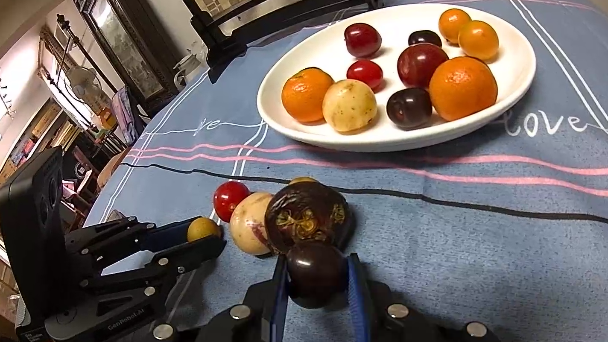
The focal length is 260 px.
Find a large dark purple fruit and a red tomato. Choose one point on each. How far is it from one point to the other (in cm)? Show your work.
Large dark purple fruit: at (317, 268), depth ~ 10.6 cm
Red tomato: at (232, 193), depth ~ 17.9 cm
Offset across the image ~ 6.9 cm
Depth offset = 17.9 - 10.6 = 7.3 cm
Distance = sqrt(offset across the image**2 + depth offset**2) = sqrt(6.9**2 + 7.3**2) = 10.0 cm
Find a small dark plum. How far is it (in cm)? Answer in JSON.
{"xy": [419, 37], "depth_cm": 19.9}
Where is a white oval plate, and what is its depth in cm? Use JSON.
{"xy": [324, 50], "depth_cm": 28.0}
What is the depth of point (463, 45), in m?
0.179
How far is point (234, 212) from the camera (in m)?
0.163
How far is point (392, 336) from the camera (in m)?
0.069
